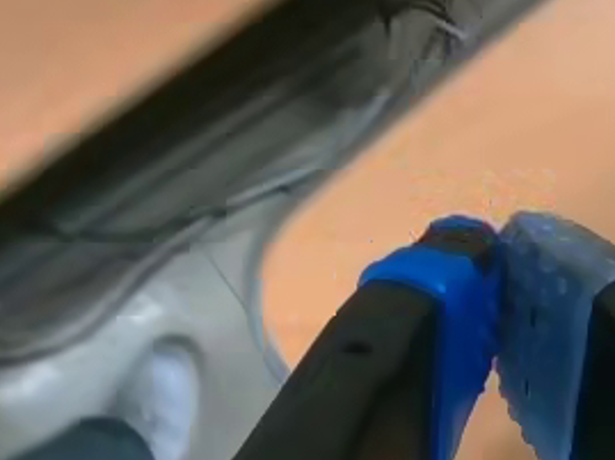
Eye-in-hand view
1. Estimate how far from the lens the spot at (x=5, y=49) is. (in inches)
~16.9 inches
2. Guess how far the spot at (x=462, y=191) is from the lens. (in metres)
~0.393 metres
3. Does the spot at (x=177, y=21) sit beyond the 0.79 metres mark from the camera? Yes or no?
no
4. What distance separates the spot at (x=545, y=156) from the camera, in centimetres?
~38.8 centimetres
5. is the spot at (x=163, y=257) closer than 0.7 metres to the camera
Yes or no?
no
